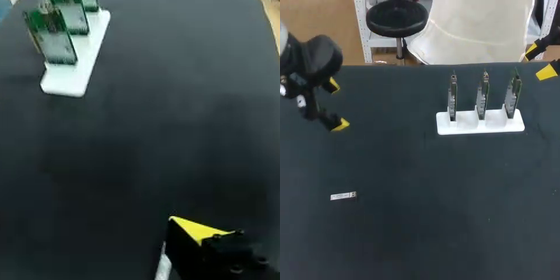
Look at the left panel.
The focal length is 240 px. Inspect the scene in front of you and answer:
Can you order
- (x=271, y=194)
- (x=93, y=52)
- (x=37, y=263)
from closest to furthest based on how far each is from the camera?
1. (x=37, y=263)
2. (x=271, y=194)
3. (x=93, y=52)

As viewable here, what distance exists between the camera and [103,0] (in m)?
0.495

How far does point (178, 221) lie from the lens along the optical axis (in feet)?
0.364

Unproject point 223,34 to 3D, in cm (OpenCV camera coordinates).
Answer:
(19.0, -21.8, 44.8)

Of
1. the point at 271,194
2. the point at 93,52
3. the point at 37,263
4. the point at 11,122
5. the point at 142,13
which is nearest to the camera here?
the point at 37,263

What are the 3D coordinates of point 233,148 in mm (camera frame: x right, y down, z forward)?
(146, 13, 344)

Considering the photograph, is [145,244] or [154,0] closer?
[145,244]

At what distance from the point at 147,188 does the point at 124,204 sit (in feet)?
0.121

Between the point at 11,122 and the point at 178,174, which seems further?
the point at 11,122

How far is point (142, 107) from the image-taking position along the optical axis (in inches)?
14.60

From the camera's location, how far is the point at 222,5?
0.493 metres

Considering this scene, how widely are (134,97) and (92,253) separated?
0.796 feet

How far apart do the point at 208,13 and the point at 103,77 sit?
30.4 centimetres

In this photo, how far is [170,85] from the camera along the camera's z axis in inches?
15.31

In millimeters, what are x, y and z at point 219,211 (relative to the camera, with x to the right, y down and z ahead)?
(114, 96, 306)

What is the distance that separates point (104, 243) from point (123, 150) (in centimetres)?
13.3

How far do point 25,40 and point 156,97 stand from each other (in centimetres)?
31.7

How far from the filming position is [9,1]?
1.492 meters

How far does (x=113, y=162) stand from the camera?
0.331 meters

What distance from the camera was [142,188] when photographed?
12.49 inches

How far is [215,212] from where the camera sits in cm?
30.5

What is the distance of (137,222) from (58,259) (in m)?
0.115

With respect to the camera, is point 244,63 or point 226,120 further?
point 244,63
